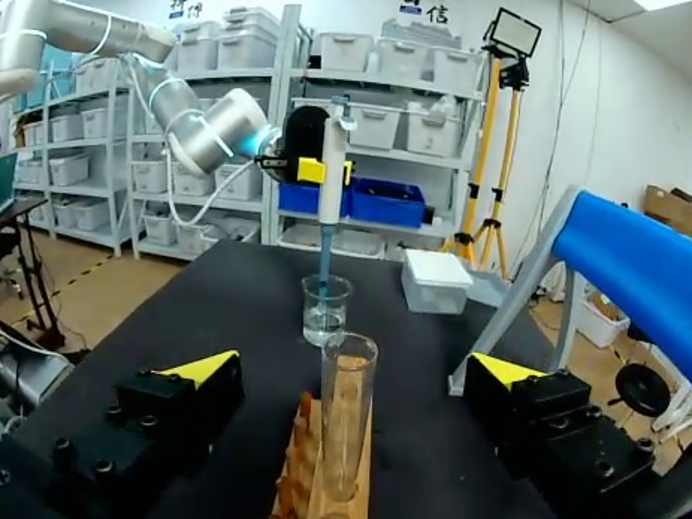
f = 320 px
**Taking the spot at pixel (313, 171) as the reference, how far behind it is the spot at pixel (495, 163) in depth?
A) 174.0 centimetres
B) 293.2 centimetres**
A

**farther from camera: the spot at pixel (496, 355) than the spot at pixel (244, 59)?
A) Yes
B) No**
B

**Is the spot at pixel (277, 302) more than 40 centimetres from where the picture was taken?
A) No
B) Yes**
B

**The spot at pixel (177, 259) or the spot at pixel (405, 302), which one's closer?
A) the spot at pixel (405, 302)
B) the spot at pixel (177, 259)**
A

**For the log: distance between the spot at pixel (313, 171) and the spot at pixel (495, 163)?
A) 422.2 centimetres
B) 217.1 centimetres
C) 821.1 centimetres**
B

